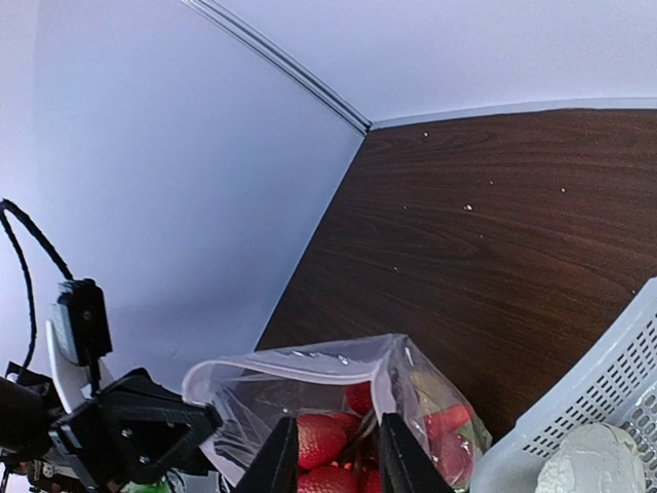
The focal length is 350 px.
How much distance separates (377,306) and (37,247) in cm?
64.0

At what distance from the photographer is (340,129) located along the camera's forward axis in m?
0.81

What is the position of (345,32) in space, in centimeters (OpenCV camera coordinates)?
(2.1, -37.3, 53.7)

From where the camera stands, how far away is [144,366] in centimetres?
64.4

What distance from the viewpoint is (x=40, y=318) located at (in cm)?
51.5

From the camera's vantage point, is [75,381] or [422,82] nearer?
[75,381]

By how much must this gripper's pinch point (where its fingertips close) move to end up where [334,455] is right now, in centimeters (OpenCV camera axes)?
(-0.1, 7.1, 8.9)

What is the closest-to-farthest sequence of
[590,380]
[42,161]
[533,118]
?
[590,380], [533,118], [42,161]

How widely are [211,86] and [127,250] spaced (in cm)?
37.0

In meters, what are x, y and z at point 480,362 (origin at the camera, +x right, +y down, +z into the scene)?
(0.162, 0.130, 0.346)

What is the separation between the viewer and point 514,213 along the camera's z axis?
39.8 cm

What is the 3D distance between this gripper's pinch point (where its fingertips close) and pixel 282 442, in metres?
0.02

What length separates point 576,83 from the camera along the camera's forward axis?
0.37m

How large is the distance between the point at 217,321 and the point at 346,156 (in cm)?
49.0

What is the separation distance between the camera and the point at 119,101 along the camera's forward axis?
0.55m

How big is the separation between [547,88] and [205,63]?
0.64 meters

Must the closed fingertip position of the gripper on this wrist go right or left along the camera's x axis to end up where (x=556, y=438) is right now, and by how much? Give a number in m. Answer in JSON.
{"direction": "right", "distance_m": 0.167}

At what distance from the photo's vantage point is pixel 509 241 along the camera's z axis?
387mm

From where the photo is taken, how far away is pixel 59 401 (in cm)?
22.9

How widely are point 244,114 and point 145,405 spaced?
638mm

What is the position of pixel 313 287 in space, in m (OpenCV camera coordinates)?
(-0.038, 0.081, 0.656)

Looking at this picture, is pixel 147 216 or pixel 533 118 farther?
pixel 147 216

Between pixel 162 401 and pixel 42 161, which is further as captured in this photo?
pixel 42 161

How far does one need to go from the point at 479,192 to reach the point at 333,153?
0.44 metres

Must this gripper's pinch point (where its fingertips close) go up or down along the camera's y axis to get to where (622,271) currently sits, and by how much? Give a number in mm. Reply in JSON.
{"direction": "up", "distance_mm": 27}

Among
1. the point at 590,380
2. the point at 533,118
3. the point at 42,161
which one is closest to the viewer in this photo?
the point at 590,380

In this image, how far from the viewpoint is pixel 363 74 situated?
639 millimetres
